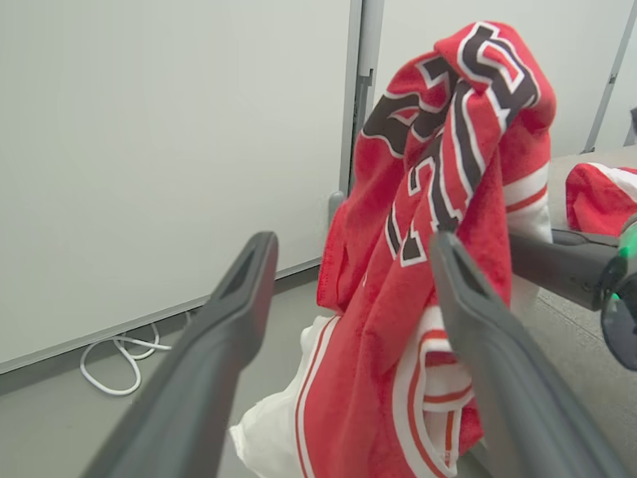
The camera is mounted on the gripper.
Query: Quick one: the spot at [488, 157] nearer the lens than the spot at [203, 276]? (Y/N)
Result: Y
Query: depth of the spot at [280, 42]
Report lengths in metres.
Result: Approximately 0.665m
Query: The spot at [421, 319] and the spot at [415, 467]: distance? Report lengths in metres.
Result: Approximately 0.086m
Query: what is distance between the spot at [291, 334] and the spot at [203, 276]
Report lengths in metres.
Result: Approximately 0.211m
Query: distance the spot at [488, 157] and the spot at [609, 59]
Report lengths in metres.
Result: Approximately 1.546m
